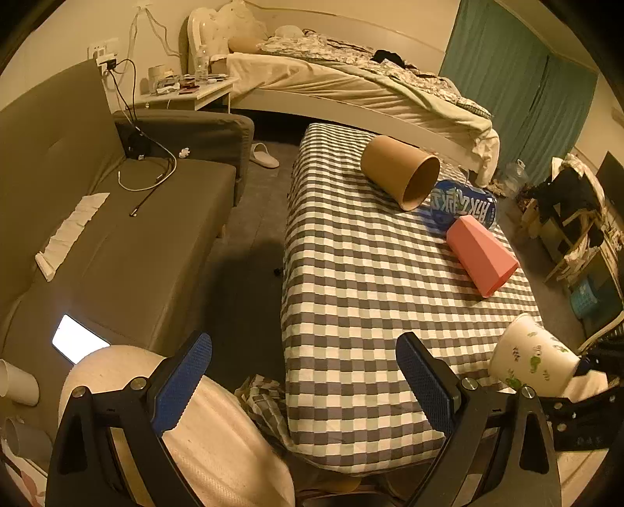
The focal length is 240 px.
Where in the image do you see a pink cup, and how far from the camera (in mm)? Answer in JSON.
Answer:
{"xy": [479, 256], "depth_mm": 220}

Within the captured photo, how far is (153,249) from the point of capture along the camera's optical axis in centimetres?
44.0

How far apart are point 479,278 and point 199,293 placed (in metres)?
0.727

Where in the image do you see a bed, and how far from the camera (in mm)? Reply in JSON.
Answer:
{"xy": [351, 90], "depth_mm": 1046}

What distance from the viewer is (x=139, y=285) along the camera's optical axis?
38.8 centimetres

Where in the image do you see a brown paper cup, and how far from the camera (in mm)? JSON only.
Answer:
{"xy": [401, 171], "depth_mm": 259}

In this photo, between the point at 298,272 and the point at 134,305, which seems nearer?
the point at 298,272

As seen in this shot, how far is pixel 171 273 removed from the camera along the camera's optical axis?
1.377ft

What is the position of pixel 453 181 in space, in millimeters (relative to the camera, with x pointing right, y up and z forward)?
(202, 114, 263)

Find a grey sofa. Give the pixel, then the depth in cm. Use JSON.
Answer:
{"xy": [116, 233], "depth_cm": 44.0}

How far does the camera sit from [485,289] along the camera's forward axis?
214 mm

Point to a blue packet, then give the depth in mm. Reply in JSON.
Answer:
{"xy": [463, 203], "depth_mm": 254}

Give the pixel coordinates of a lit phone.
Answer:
[78,343]

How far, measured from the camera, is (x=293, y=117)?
4.655ft

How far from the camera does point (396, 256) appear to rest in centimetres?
24.7

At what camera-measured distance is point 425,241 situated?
10.78 inches

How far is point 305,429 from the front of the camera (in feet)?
0.447

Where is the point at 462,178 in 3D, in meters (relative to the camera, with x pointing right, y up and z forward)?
(0.378, 0.209, 0.450)

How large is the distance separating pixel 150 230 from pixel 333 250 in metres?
0.449

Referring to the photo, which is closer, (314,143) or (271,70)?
(314,143)

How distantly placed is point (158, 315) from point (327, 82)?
1.339m

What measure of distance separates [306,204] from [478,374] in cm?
26.8

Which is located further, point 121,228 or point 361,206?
point 121,228
